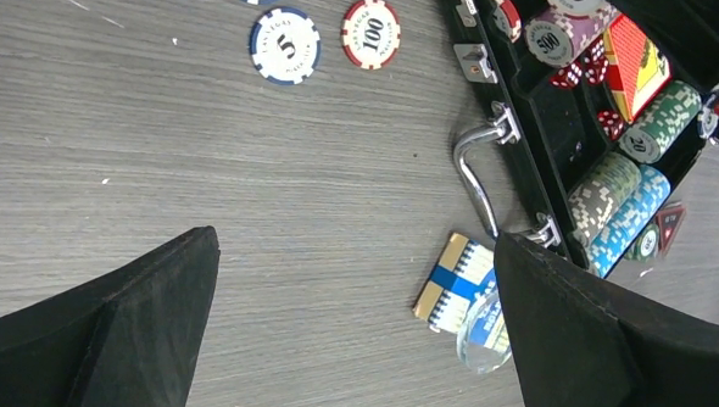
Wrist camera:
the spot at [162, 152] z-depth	25.6 centimeters
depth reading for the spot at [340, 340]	35.4 centimeters
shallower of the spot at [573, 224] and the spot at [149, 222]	The spot at [149, 222]
